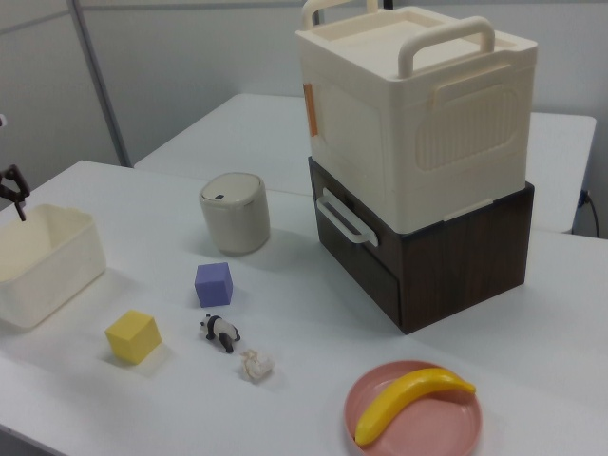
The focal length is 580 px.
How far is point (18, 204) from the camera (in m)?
1.079
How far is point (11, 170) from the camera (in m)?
1.047
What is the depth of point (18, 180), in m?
1.058
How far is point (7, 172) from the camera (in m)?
1.052
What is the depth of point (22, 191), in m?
1.067
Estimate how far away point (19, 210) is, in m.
1.080
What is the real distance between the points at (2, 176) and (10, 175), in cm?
1.7
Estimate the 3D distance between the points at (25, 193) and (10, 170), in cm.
4.9
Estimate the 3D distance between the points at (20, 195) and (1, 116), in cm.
14.6
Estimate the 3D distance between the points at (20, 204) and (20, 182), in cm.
4.5
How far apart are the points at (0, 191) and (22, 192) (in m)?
0.036
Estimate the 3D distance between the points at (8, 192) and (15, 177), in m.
0.034
